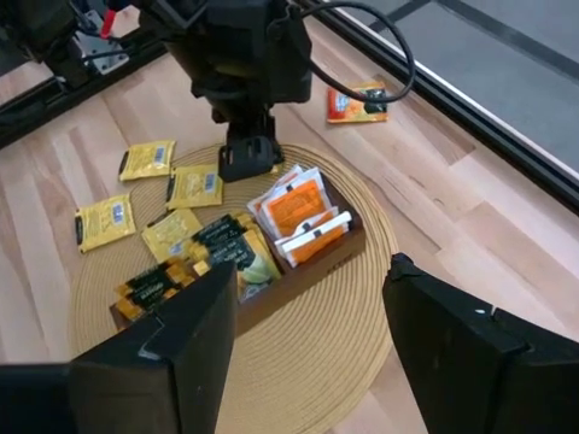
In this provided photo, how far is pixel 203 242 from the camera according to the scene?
0.370m

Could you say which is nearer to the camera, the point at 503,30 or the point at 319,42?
the point at 319,42

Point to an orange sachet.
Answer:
[358,103]

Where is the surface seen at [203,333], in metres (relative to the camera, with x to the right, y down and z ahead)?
(-0.016, 0.022, 0.073)

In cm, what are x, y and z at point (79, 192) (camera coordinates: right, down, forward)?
(-28.7, -3.4, 52.7)

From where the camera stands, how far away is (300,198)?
38.0 cm

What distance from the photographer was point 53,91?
621 mm

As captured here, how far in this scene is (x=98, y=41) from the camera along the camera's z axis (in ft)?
1.988

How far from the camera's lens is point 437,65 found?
1.683 meters

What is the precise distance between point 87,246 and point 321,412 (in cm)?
33.2

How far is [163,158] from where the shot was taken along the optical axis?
521mm

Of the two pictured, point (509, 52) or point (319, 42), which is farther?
point (509, 52)

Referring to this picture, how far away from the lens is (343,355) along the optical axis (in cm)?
37.0

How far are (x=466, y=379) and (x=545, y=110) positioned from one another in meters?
1.751

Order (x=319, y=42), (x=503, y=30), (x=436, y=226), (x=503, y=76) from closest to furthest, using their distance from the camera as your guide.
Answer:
(x=436, y=226), (x=319, y=42), (x=503, y=76), (x=503, y=30)

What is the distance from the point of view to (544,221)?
40.2 cm

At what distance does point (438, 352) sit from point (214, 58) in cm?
29.7

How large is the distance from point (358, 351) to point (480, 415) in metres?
0.318
